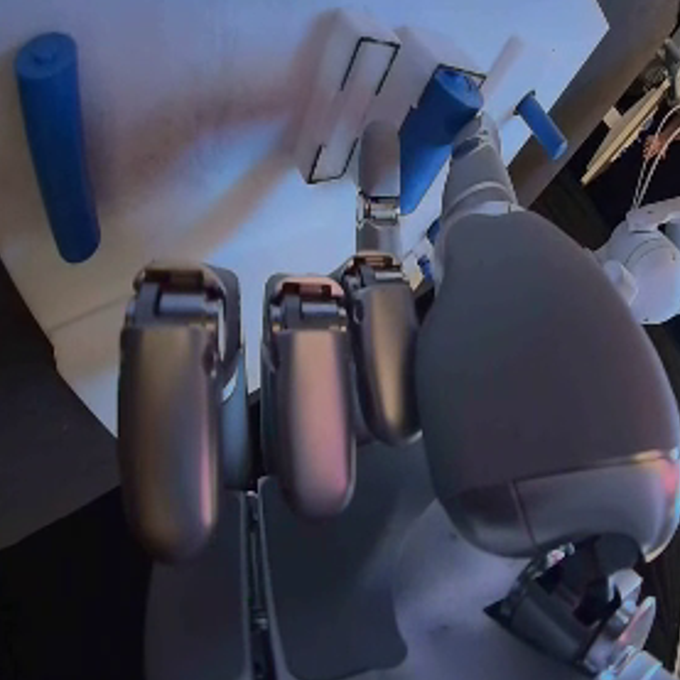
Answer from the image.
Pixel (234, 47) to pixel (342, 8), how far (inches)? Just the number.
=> 1.4
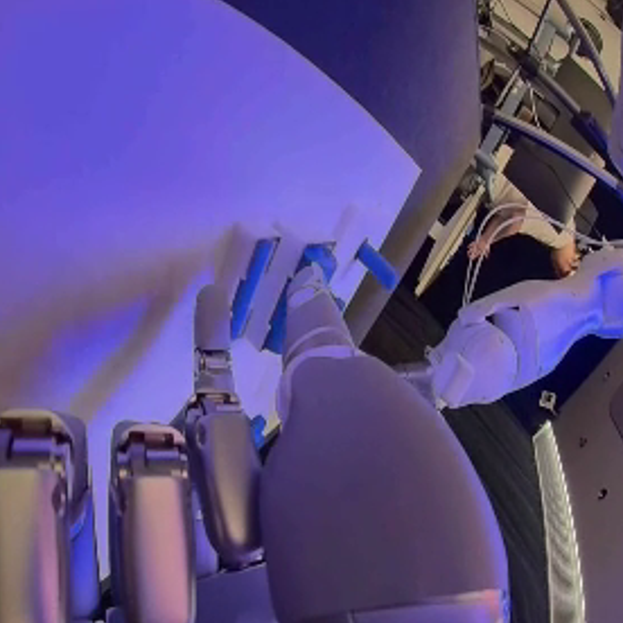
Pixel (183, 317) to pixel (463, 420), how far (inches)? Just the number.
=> 85.2
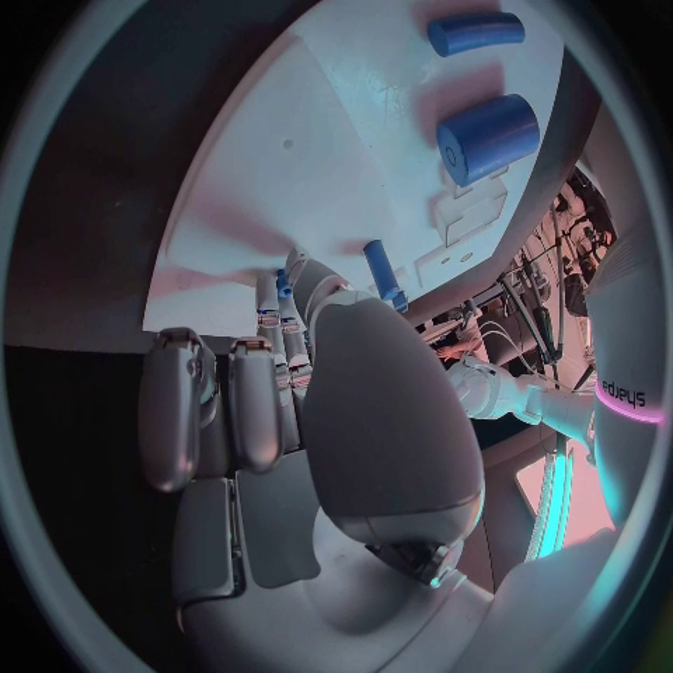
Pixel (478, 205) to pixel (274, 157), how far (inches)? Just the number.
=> 6.3
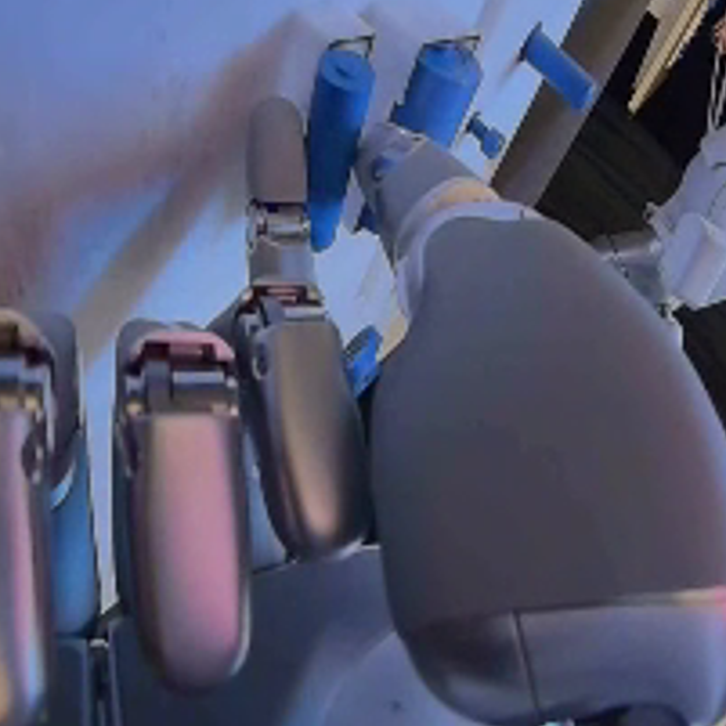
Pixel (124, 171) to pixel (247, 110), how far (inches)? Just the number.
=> 1.4
